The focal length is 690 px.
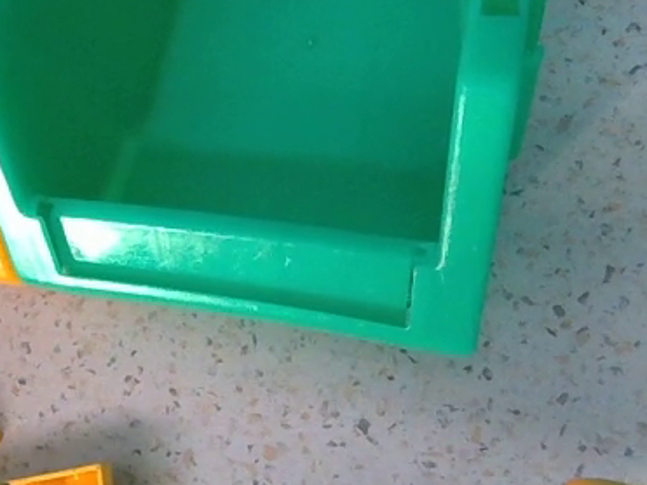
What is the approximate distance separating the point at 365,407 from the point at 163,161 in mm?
97

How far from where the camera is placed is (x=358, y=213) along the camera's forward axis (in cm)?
19.5

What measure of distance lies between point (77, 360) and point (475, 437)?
120mm

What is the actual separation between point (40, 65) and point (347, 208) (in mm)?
89

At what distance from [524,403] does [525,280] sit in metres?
0.032

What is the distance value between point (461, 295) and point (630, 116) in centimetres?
8.3

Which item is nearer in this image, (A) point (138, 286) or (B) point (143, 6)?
(A) point (138, 286)

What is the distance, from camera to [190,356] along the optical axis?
19.9 centimetres

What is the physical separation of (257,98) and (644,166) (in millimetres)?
110

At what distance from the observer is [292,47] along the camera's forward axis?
21.3 cm

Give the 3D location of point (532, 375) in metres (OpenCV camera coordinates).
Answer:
(0.053, 0.034, 0.177)

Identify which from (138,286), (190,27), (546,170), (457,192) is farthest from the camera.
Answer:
(190,27)

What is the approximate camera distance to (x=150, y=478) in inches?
7.55

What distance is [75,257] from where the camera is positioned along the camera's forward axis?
0.171 m

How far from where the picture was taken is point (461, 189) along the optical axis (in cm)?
12.9

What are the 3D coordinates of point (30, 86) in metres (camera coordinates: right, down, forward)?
(-0.070, -0.037, 0.160)

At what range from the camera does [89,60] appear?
18.2cm

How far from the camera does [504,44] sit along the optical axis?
0.388 ft

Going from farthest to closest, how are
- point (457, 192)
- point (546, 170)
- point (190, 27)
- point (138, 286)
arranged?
point (190, 27)
point (546, 170)
point (138, 286)
point (457, 192)

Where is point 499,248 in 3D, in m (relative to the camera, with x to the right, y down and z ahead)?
(0.047, 0.002, 0.188)

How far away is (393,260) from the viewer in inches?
5.82

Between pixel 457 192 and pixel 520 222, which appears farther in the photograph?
pixel 520 222
